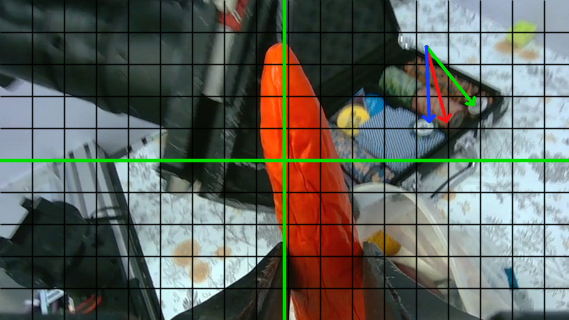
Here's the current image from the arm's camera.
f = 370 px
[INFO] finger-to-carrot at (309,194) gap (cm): 3.9
